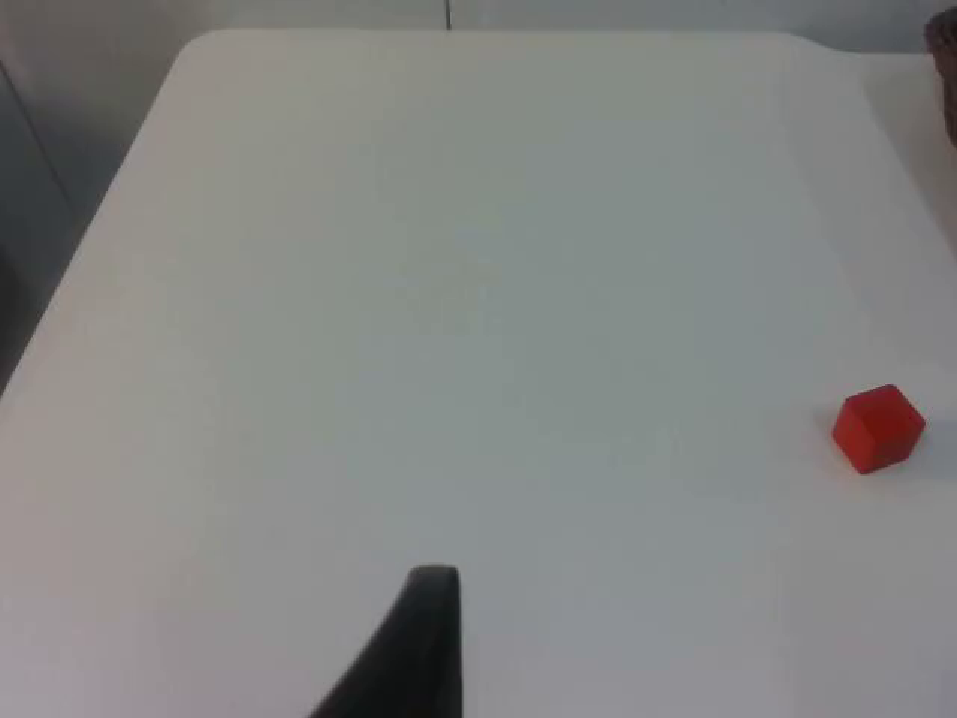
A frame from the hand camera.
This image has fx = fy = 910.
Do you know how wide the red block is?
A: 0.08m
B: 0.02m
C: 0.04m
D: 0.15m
C
